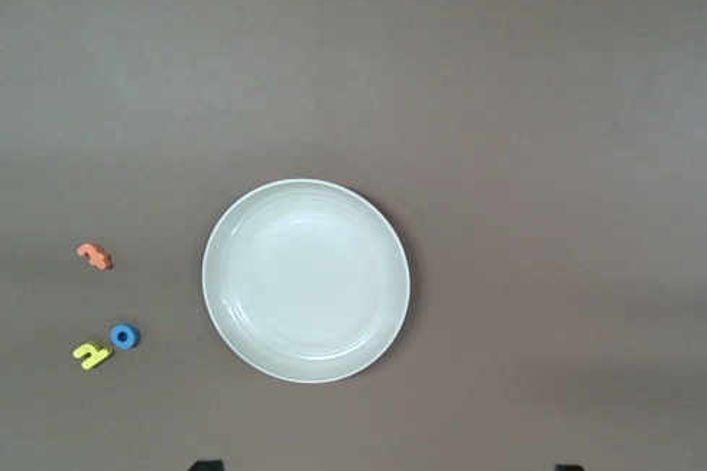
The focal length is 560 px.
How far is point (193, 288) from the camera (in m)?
0.563
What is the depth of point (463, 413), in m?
0.575
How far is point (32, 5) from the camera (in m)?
0.515
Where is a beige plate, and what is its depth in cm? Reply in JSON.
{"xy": [308, 281], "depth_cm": 55.2}
